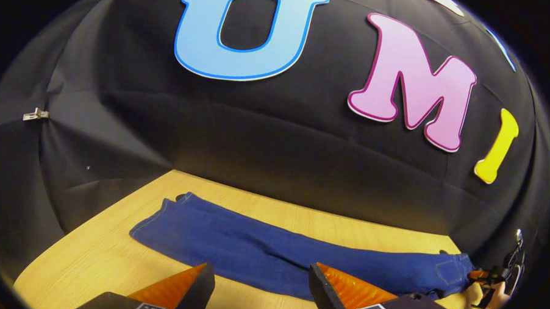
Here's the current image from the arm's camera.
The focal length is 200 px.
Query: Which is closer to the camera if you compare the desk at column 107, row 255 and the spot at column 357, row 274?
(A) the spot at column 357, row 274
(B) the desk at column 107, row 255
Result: B
